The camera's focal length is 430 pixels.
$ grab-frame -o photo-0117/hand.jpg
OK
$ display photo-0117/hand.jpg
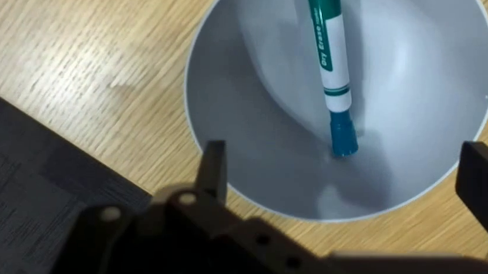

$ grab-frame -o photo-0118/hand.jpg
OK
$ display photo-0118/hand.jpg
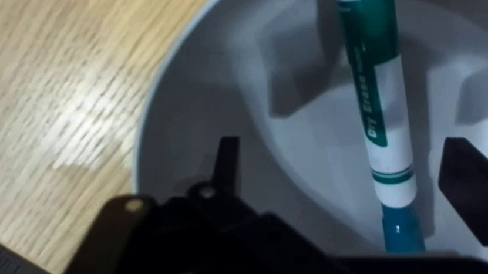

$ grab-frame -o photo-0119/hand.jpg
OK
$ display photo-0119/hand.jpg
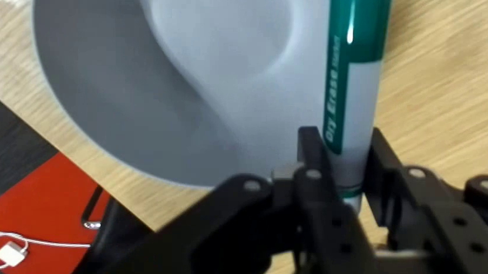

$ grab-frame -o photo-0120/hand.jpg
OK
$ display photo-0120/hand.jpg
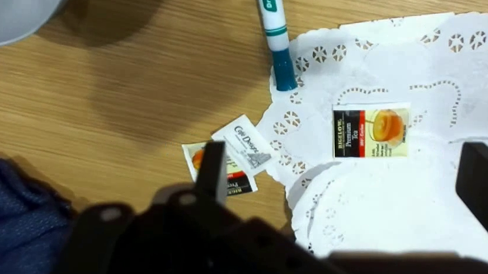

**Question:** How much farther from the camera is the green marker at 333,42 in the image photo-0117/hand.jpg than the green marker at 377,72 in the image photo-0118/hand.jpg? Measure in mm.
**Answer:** 104 mm

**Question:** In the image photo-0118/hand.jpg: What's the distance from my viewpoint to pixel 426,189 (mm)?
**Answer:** 203 mm

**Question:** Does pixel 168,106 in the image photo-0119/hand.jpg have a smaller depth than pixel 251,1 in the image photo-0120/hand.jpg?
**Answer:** yep

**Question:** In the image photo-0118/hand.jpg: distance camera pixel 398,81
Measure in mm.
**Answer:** 154 mm

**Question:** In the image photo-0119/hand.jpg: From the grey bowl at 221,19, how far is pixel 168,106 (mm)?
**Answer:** 67 mm

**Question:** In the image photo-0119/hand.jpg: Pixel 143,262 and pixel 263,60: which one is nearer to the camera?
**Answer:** pixel 143,262

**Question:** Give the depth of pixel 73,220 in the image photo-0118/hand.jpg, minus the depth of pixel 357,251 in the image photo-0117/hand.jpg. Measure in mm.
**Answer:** -156 mm

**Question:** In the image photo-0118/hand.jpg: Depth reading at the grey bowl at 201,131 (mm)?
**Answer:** 163 mm

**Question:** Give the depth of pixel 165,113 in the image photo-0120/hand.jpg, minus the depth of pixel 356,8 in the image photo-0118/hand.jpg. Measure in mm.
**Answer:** 261 mm

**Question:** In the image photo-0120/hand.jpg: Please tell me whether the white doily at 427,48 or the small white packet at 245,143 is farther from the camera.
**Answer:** the small white packet

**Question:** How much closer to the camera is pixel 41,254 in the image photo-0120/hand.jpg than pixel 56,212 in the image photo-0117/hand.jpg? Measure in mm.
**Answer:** 848 mm

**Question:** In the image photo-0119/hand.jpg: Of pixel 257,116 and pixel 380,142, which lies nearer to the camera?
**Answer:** pixel 380,142

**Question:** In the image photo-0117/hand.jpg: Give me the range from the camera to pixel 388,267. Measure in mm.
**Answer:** 93 mm

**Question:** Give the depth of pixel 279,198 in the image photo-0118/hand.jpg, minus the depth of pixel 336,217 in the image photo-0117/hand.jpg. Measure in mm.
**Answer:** -74 mm

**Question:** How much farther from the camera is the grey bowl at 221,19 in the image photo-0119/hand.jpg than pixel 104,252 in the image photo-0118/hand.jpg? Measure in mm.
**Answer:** 173 mm

